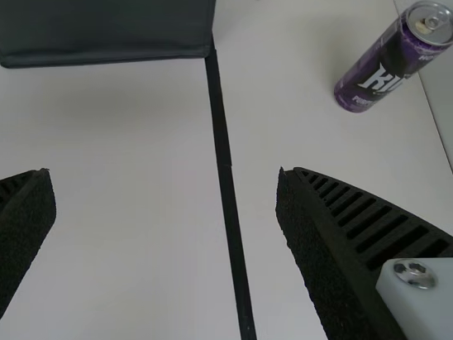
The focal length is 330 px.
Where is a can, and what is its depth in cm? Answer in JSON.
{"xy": [418, 36], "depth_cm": 31.7}
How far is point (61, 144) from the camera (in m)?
0.43
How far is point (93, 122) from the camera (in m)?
0.44
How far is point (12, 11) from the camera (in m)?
0.37
